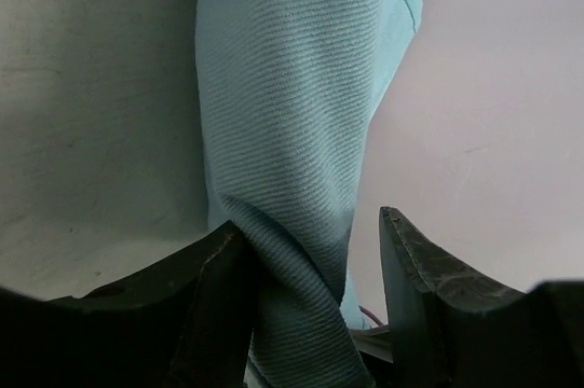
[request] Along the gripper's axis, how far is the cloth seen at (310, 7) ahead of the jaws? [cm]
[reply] 1.9 cm
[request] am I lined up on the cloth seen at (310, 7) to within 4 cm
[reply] No
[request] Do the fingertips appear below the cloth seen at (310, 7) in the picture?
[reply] Yes
